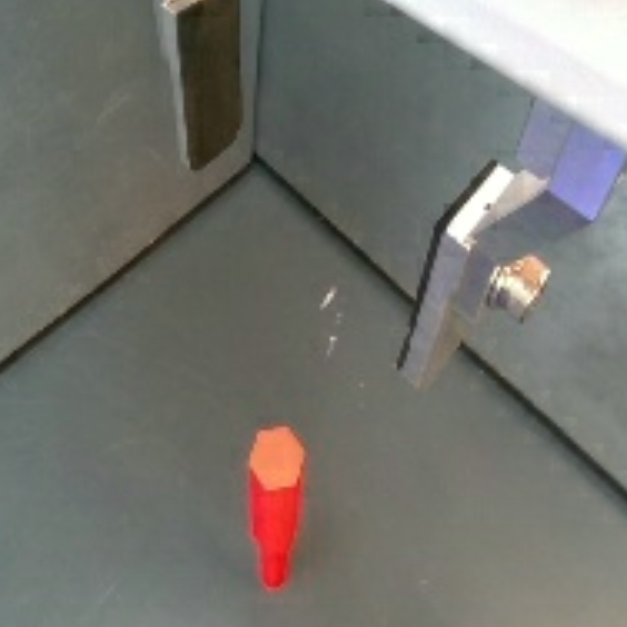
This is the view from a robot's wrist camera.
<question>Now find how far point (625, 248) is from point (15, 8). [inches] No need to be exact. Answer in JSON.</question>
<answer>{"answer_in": 16}</answer>
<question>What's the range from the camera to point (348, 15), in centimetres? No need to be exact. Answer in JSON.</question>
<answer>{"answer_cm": 36}</answer>
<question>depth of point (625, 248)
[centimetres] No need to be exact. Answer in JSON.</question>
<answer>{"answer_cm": 32}</answer>
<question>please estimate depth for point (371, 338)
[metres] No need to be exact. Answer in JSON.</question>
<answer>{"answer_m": 0.37}</answer>
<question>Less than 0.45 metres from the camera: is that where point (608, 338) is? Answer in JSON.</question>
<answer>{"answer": true}</answer>
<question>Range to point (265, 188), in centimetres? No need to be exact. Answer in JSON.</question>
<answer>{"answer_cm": 43}</answer>
